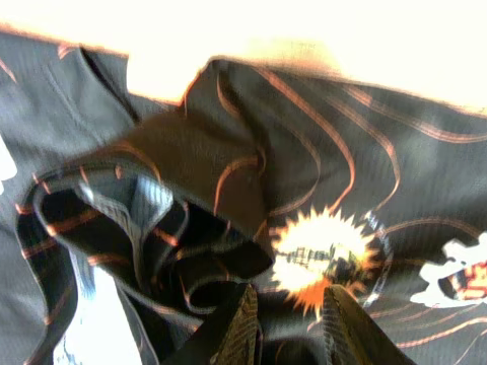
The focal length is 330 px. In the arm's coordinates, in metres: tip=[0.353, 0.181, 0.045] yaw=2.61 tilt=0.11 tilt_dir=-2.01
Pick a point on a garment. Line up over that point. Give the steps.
Garment: at (307, 184)
Going straight down, the gripper lands at: (288, 253)
Error right in the picture ≈ 0.006 m
Error up in the picture ≈ 0.023 m
Picture right, in the arm's axes = (cos(yaw), sin(yaw)) = (cos(2.61), sin(2.61)) = (-0.862, 0.507)
Picture up, in the arm's axes = (-sin(yaw), cos(yaw)) = (-0.507, -0.862)
Move = error right × picture right + error up × picture up = 0.006 × (-0.862, 0.507) + 0.023 × (-0.507, -0.862) = (-0.017, -0.017) m
Target = tip + move = (0.353, 0.181) + (-0.017, -0.017) = (0.336, 0.164) m
Distance to move = √((-0.017)² + (-0.017)²) = 0.024 m
Lined up before moving (within 0.02 m)? 0.024 ≥ 0.02, so no
